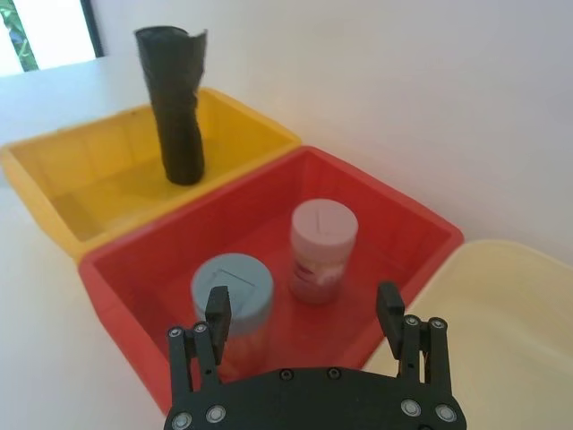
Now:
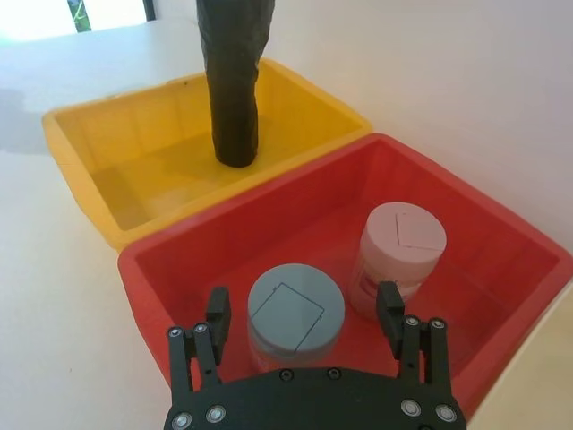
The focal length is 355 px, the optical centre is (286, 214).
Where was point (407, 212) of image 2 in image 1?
[326, 206]
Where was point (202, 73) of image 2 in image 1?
[148, 104]
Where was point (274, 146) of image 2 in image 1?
[220, 164]
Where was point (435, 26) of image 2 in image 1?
[345, 54]
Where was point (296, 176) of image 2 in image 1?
[235, 186]
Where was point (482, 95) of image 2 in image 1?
[388, 108]
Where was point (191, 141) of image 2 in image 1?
[142, 166]
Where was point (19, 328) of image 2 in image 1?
out of view
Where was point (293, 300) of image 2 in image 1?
[229, 281]
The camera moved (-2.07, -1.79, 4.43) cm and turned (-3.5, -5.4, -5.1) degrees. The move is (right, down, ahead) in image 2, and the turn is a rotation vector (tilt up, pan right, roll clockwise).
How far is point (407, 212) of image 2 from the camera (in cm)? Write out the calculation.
In image 1: (326, 206)
Lens distortion: small
Corrected for the turn = (326, 206) rotated by (3.5, 5.4, 5.1) degrees = (362, 189)
Shift in x = 362 - 407 = -45 px
Pixels from centre = 362 - 286 = 76 px
Depth = (focal length * move right - pixels from centre * move ahead) / shift = (355 * (-2.07) - 76 * 4.43) / (-45) = (-734.85 - 336.68) / (-45) = -1071.53 / (-45) = 23.8 cm
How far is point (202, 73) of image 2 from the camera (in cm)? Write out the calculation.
In image 1: (148, 104)
Lens distortion: small
Corrected for the turn = (148, 104) rotated by (3.5, 5.4, 5.1) degrees = (194, 73)
Shift in x = 194 - 202 = -8 px, too small to triangulate
Depth by eye ≈ 37.2 cm
